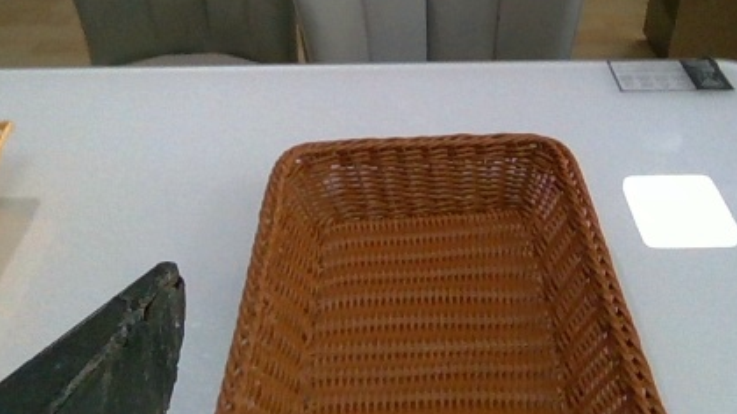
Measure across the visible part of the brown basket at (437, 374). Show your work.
Actual span ≈ 24.0 cm
Edge pixels: (234, 338), (637, 338)
Span in pixels = 637 − 234 = 403 px
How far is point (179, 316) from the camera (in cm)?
10.0
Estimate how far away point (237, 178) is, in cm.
65.9
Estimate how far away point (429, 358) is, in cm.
47.6
